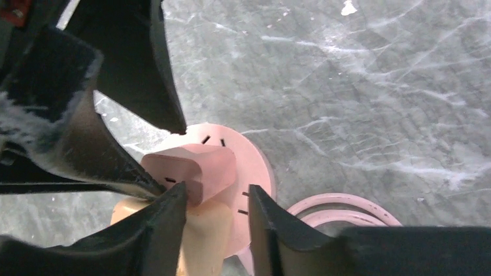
Q1. What's the lateral misalignment of the round pink socket disc at pixel [208, 134] relative to the jaws, in centimetres?
A1. 1.1 left

Q2. Is the round pink socket disc at pixel [208, 134] beyond where the jaws end up after a 6 cm advance along their pointing direction?
A2. yep

